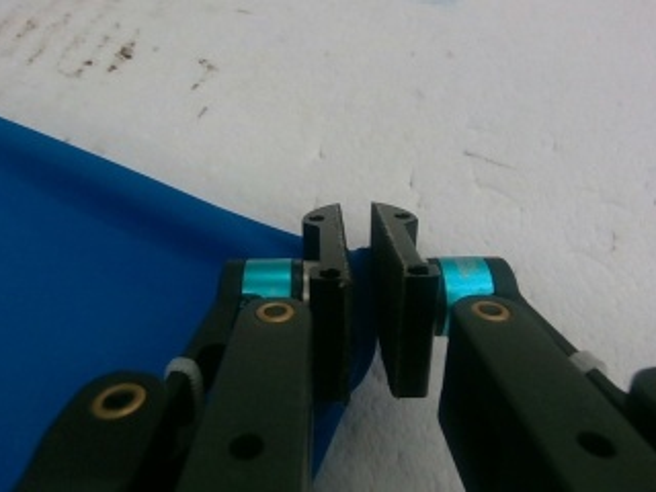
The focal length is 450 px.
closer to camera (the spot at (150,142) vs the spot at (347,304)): spot at (347,304)
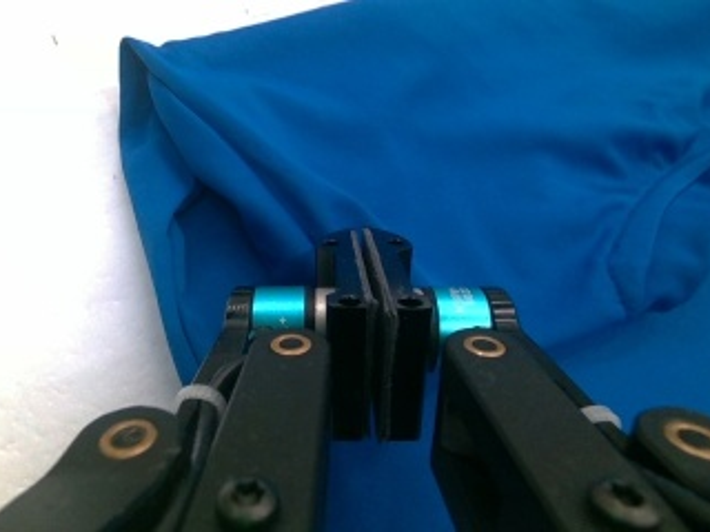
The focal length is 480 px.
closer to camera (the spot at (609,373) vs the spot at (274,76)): spot at (609,373)
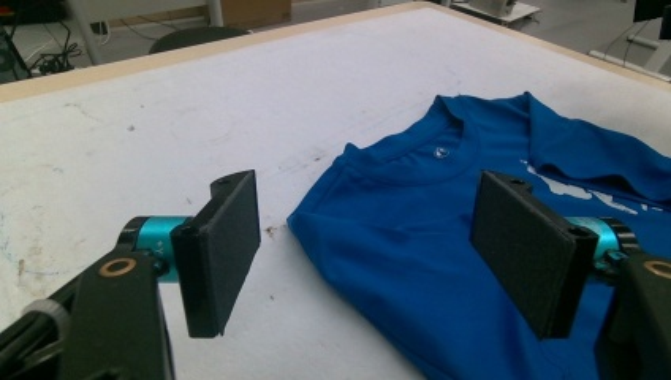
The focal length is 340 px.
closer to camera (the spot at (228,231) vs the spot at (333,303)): spot at (228,231)
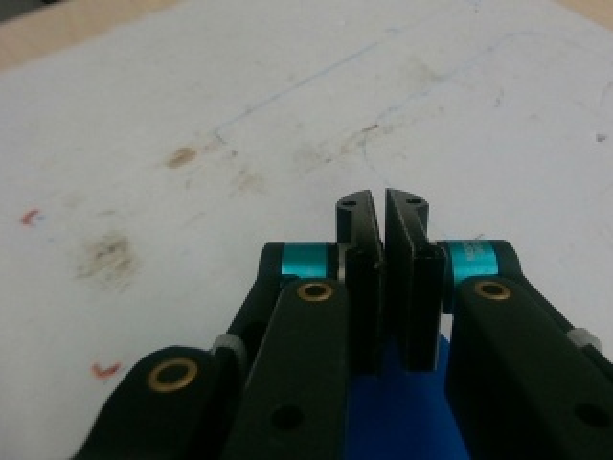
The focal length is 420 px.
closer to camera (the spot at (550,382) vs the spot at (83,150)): spot at (550,382)
